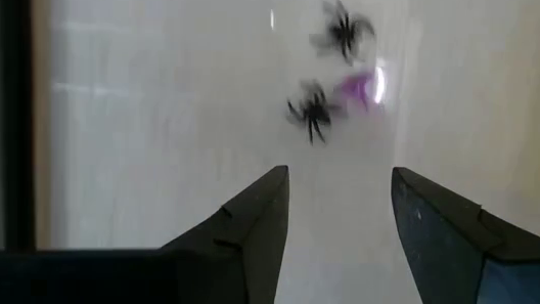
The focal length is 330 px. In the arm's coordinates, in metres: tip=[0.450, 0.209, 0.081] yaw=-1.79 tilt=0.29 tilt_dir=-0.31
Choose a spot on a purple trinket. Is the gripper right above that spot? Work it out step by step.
Purple trinket: pixel (359, 90)
Spot straight below the gripper: (326, 148)
Error right in the picture ≈ 0.017 m
Error up in the picture ≈ 0.033 m
Picture right, in the arm's axes = (cos(yaw), sin(yaw)) = (cos(-1.79), sin(-1.79)) = (-0.217, -0.976)
Picture up, in the arm's axes = (-sin(yaw), cos(yaw)) = (0.976, -0.217)
Move = error right · picture right + error up · picture up = 0.017 · (-0.217, -0.976) + 0.033 · (0.976, -0.217) = (0.029, -0.024) m
New position = tip + move = (0.450, 0.209) + (0.029, -0.024) = (0.479, 0.185) m
Distance to move = √(0.029² + (-0.024)²) = 0.038 m
Lined up (within 0.02 m)? 0.038 ≥ 0.02, so no
